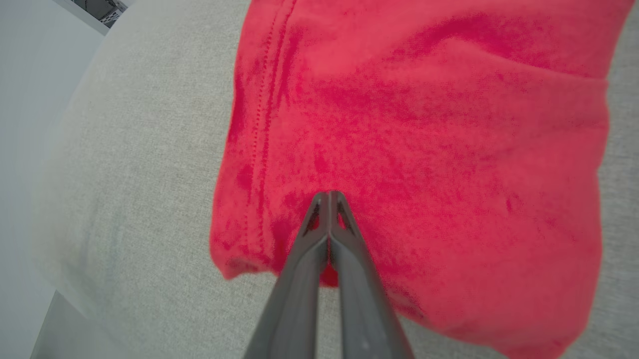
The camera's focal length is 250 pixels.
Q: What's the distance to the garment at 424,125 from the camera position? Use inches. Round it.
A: 5 in.
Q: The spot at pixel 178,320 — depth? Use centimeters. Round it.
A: 19 cm.
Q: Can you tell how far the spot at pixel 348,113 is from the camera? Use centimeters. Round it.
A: 13 cm.
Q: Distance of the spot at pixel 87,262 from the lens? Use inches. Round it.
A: 10 in.
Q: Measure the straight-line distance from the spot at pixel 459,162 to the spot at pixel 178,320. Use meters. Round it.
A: 0.22 m.
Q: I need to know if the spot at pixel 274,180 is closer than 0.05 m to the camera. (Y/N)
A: N.
